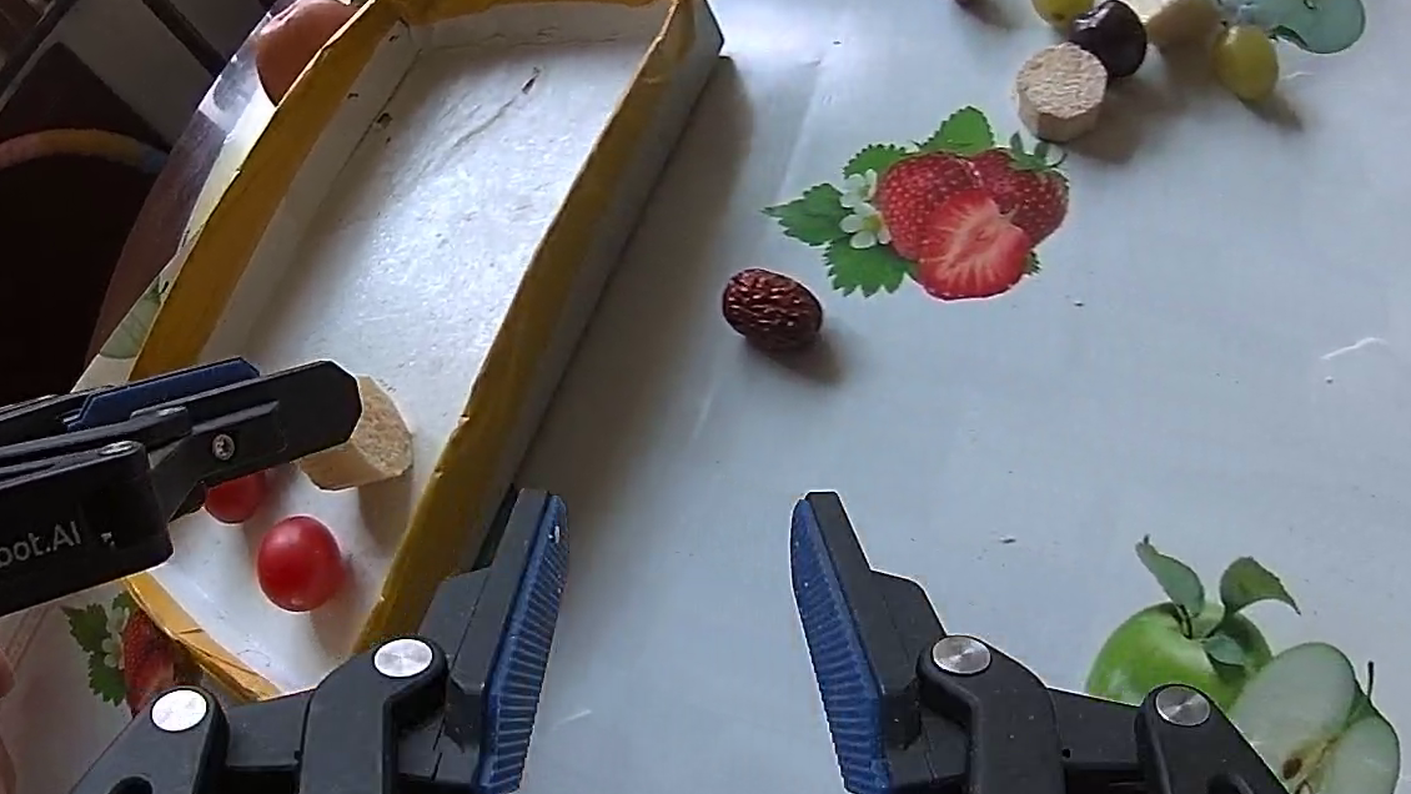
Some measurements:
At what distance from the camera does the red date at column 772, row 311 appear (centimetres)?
21.2 cm
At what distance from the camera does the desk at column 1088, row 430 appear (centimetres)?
17.5 cm
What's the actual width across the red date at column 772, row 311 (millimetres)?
30 mm
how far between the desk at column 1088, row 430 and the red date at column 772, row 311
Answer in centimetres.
9.2 cm
